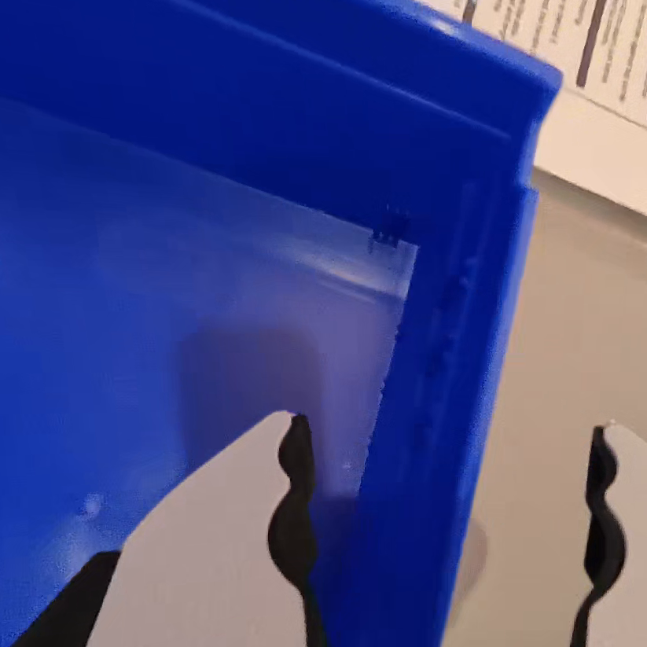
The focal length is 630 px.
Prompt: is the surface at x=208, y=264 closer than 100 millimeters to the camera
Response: No.

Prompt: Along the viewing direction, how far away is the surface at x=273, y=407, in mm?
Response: The camera is 248 millimeters from the surface at x=273, y=407.

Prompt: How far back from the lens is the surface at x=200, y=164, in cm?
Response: I'd estimate 27.1 centimeters.

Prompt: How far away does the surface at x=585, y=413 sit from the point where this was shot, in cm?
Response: 26.0 centimeters from the camera.

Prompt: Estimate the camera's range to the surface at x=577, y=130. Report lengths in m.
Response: About 0.296 meters from the camera.

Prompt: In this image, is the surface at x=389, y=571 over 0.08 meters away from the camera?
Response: Yes.

